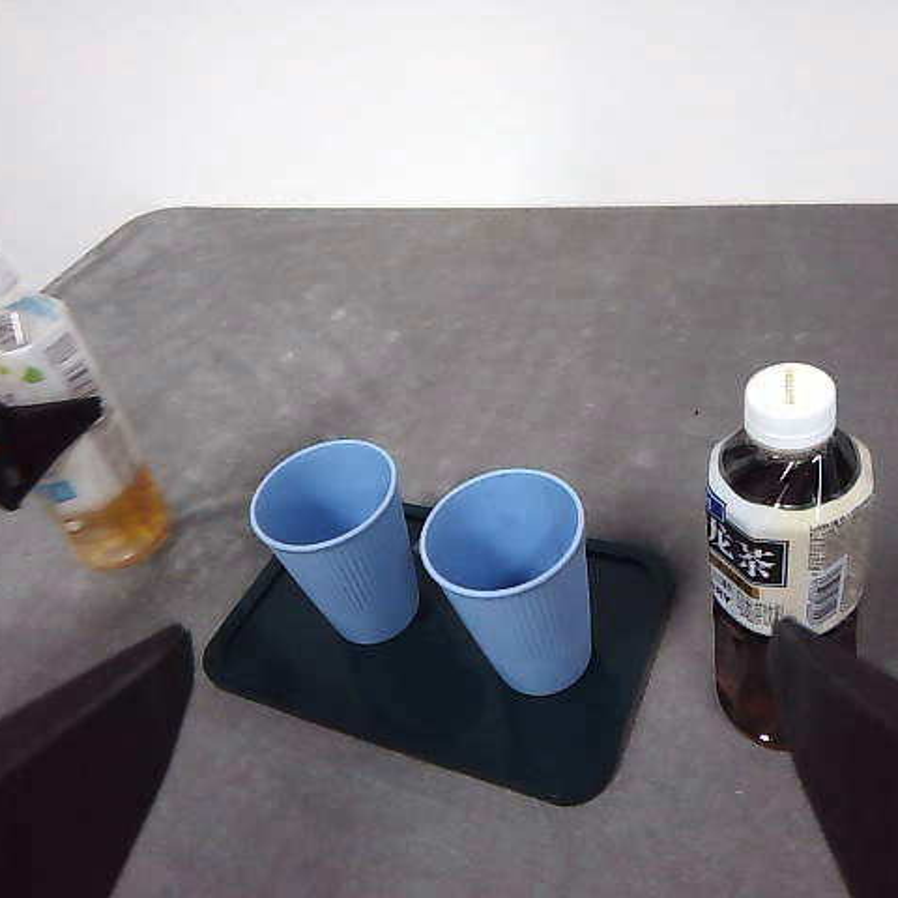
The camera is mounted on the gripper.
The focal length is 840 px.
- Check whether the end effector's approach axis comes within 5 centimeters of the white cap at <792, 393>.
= No
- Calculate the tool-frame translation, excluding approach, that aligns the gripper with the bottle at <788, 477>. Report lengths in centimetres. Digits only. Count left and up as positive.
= -11.1, -4.9
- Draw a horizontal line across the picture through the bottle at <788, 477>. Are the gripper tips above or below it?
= Below
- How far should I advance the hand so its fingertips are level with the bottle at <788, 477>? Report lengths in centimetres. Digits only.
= 17.6
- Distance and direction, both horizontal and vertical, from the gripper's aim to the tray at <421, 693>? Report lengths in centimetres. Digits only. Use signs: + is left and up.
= +3.4, -23.2
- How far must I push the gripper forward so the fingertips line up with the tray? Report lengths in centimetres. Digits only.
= 29.2
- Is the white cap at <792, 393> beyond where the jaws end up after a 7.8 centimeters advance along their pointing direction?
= Yes
